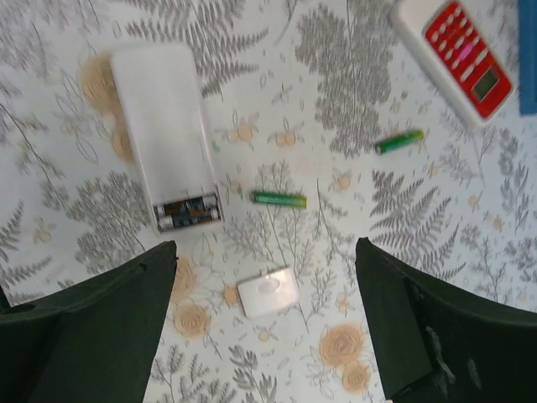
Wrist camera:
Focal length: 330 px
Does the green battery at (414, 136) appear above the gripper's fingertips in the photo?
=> yes
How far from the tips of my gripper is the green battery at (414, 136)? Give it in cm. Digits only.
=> 19.7
